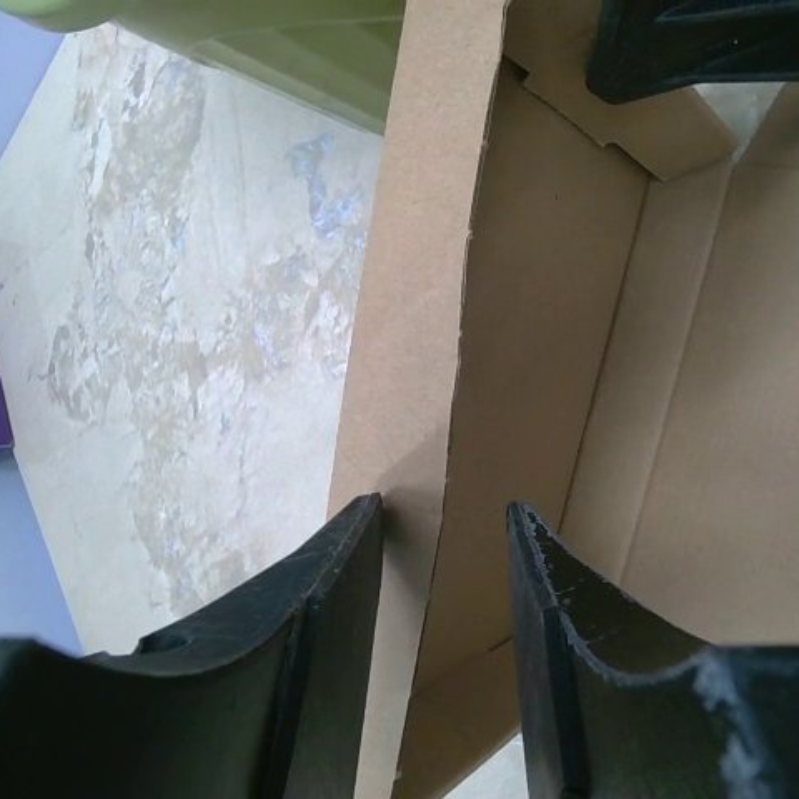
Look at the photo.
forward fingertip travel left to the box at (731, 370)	7.9 cm
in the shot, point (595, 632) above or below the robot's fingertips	Below
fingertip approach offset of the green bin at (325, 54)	12.4 cm
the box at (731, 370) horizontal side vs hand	Right
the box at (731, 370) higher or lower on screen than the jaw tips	Higher
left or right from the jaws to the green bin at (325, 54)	Left
